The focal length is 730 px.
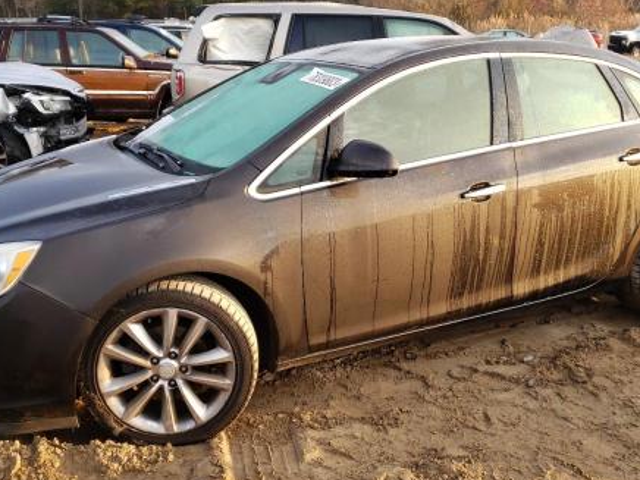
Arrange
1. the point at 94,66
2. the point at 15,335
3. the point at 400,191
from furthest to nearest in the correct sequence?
1. the point at 94,66
2. the point at 400,191
3. the point at 15,335

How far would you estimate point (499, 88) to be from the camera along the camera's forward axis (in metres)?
3.53

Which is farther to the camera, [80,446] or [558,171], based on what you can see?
[558,171]

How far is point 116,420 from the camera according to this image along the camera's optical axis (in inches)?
114

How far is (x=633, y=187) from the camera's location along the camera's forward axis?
3.77 meters

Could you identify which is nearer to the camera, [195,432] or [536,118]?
[195,432]

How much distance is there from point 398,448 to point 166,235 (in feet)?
4.17

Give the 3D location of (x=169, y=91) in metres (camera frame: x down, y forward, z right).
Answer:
(-2.20, 10.76, -2.24)

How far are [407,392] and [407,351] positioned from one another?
1.39 feet

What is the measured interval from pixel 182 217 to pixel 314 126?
0.71m

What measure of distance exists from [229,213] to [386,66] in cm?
106

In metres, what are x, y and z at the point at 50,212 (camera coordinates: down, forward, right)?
(-0.11, 2.86, -1.06)

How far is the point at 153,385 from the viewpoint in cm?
290

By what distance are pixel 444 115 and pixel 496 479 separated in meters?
1.62

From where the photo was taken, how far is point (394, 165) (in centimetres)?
300

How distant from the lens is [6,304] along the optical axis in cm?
263

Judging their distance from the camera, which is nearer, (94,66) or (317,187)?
(317,187)

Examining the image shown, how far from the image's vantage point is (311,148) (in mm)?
3096

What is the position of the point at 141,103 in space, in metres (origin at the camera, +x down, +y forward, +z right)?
(-1.99, 10.56, -2.60)

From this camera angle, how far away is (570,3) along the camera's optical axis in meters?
47.8

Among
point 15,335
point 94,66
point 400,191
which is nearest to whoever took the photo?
point 15,335

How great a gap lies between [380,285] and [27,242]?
4.78 feet

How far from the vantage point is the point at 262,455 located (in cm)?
294
